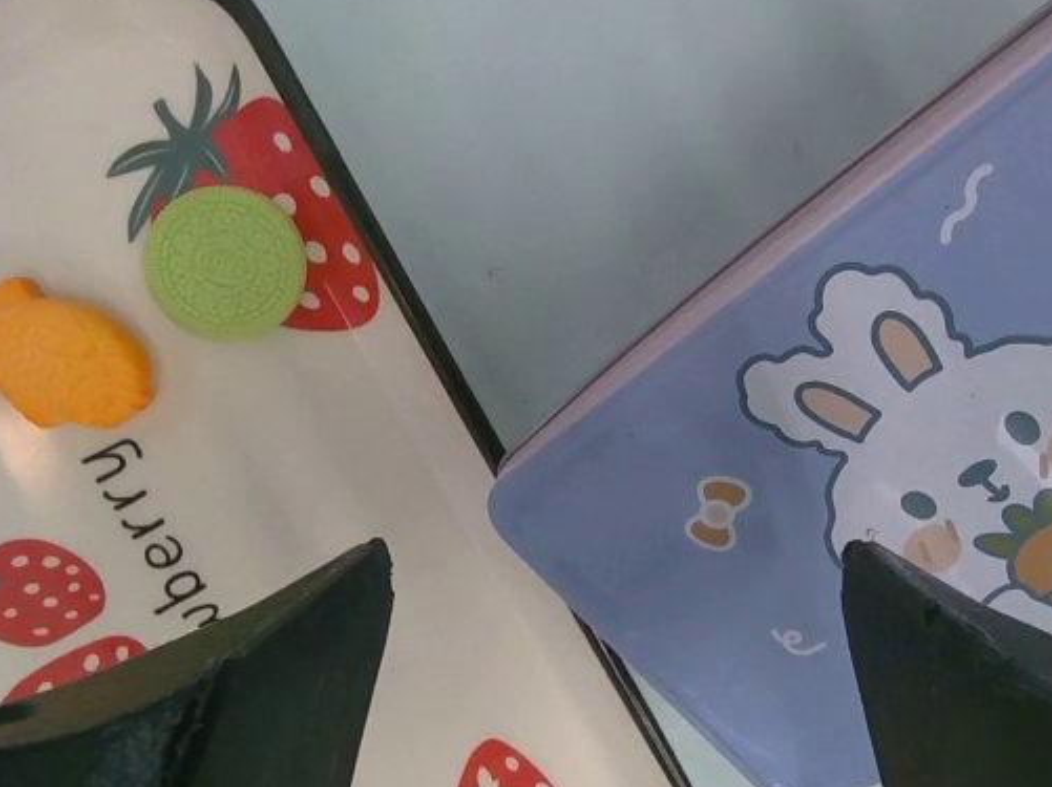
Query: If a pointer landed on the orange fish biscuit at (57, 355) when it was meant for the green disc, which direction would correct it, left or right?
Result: right
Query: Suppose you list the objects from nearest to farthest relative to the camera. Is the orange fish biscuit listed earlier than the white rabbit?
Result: no
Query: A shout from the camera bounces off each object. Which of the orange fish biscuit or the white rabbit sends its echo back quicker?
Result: the white rabbit
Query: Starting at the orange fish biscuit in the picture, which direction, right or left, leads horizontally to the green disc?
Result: right
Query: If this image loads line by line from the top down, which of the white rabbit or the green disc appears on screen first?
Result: the green disc
